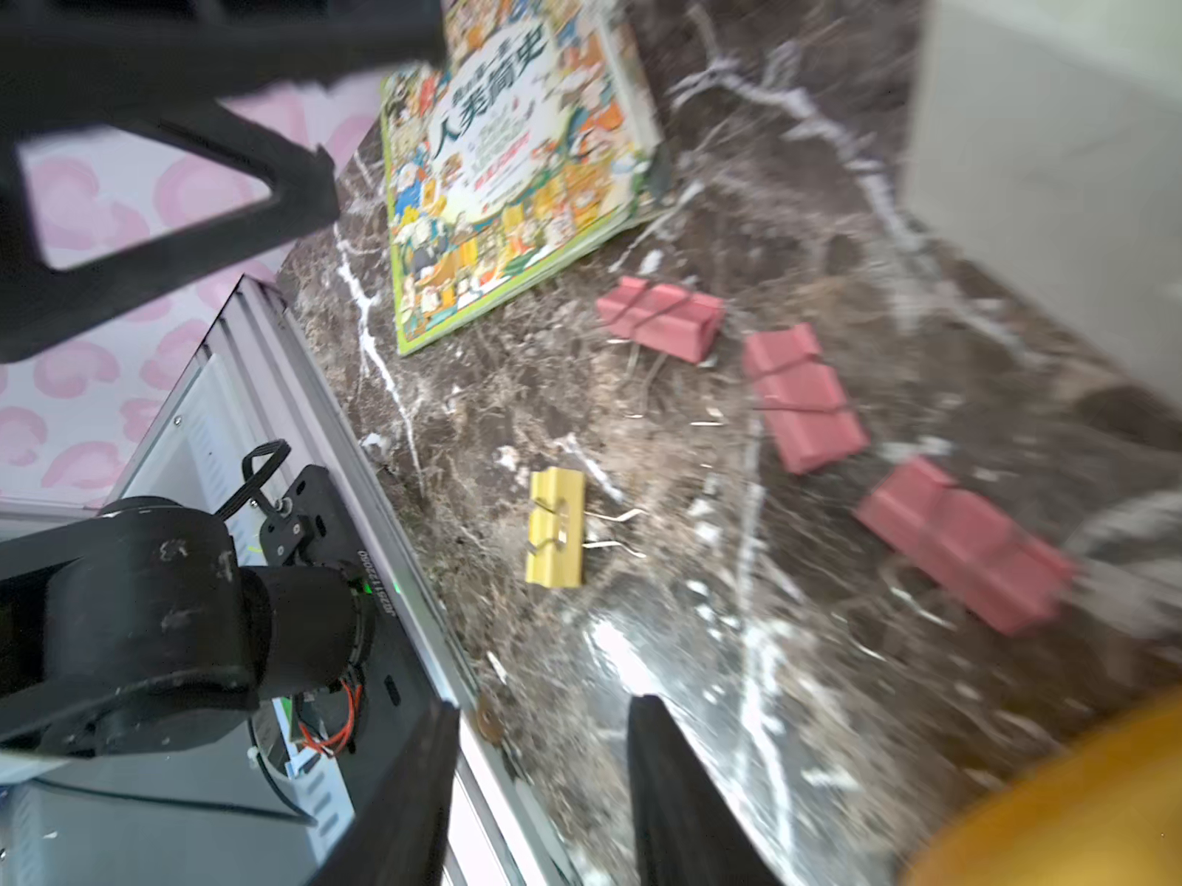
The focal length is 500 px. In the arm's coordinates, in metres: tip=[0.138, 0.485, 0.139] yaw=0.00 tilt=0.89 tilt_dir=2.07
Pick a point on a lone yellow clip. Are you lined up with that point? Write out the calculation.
Lone yellow clip: pixel (555, 527)
Spot straight below the gripper: (699, 664)
Offset right in the image ~ -0.057 m
Offset up in the image ~ 0.053 m
Image right, in the arm's axes = (cos(yaw), sin(yaw)) = (cos(0.00), sin(0.00)) = (1.000, 0.000)
Image up, in the arm's axes = (-sin(yaw), cos(yaw)) = (0.000, 1.000)
Move = offset right * image right + offset up * image up = -0.057 * (1.000, 0.000) + 0.053 * (0.000, 1.000) = (-0.057, 0.053) m
Target = tip + move = (0.138, 0.485) + (-0.057, 0.053) = (0.081, 0.538) m
Length of the move = sqrt((-0.057)**2 + 0.053**2) = 0.078 m
Lined up (within 0.02 m)? 0.078 >= 0.02, so no
